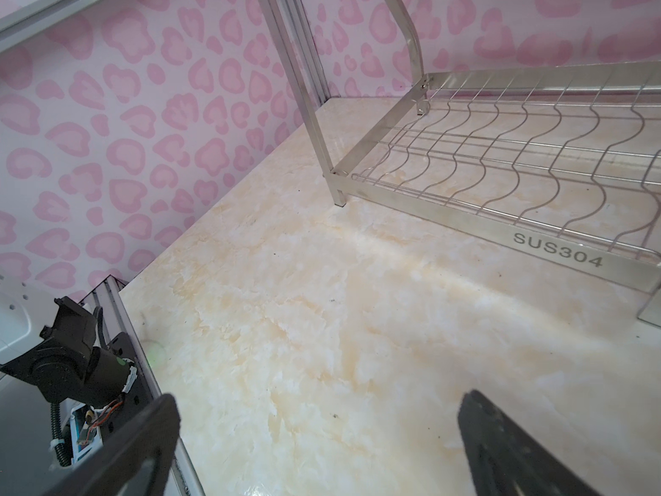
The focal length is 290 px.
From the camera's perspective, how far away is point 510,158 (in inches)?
16.87

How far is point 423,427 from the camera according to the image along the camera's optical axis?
0.862 feet

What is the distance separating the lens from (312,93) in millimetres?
843

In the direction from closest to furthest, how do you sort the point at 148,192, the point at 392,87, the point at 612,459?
the point at 612,459
the point at 148,192
the point at 392,87

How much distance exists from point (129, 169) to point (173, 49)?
25.6cm

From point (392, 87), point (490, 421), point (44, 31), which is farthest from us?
point (392, 87)

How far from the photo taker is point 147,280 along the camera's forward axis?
1.850ft

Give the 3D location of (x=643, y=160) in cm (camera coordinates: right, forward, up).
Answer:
(36.7, 35.4, 9.6)

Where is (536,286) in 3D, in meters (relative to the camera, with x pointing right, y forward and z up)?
(0.212, 0.307, -0.037)

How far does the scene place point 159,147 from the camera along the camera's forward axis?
24.49 inches

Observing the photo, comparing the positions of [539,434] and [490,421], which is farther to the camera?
[539,434]

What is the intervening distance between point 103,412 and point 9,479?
0.17m

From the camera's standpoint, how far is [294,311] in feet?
1.28

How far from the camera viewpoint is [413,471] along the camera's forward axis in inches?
9.69

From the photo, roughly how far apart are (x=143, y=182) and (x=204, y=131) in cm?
18.0

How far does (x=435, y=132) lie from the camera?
0.54 metres

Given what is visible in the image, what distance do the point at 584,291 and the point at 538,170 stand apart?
7.03 inches

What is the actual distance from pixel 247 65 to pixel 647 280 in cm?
79.5

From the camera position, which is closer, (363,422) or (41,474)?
(363,422)

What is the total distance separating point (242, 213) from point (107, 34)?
0.39 m

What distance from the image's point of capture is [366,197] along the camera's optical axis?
1.387 feet

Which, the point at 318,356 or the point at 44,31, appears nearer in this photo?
the point at 318,356

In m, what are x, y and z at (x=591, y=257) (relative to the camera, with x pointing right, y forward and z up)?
(0.216, 0.248, -0.007)
